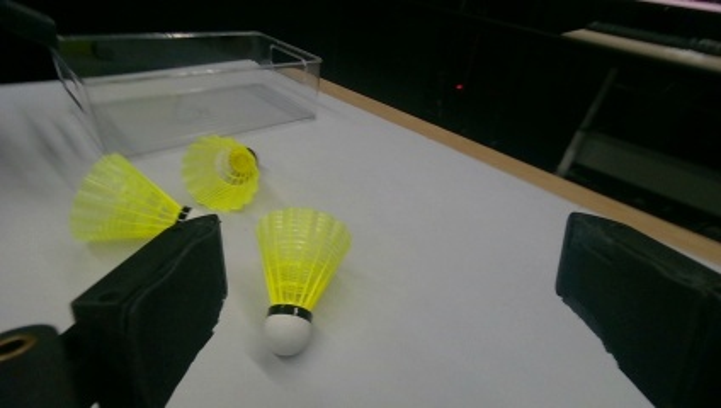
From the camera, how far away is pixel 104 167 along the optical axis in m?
0.239

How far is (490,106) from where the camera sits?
5.532 ft

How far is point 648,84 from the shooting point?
4.409 ft

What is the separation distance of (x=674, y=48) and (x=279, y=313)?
1.575 metres

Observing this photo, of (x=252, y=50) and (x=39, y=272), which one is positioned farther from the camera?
(x=252, y=50)

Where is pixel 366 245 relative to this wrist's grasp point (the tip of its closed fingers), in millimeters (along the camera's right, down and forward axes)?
(-3, 27, 189)

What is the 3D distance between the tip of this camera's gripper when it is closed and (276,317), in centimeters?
11.9

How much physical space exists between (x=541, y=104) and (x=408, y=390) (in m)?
1.612

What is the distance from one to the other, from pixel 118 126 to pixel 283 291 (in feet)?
0.818

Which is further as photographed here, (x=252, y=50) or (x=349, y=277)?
(x=252, y=50)

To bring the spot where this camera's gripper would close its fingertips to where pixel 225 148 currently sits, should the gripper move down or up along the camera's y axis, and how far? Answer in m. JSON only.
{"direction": "up", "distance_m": 0.052}

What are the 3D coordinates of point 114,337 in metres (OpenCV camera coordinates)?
(-0.037, 0.020, 0.055)

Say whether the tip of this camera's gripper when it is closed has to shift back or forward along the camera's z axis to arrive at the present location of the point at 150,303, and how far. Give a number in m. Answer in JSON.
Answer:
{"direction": "back", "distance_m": 0.052}

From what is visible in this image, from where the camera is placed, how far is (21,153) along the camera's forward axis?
33.1 cm

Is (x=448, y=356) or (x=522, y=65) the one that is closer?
(x=448, y=356)

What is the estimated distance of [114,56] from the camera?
0.438m

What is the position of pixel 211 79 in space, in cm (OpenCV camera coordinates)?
(-14.9, -12.6, 37.1)

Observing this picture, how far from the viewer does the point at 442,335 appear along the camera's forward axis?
0.787ft

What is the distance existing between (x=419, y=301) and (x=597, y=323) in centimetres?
18.9

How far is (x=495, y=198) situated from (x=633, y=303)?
343mm

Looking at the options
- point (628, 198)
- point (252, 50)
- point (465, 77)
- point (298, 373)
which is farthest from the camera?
point (465, 77)

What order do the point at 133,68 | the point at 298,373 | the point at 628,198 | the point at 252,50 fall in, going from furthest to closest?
the point at 628,198
the point at 252,50
the point at 133,68
the point at 298,373

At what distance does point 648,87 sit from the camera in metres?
1.345

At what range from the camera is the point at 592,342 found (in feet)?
0.833

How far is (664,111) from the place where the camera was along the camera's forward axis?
136.9 centimetres

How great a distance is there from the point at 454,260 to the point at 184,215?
0.686ft

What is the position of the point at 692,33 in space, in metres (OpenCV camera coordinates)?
(1.200, -0.616, 1.327)
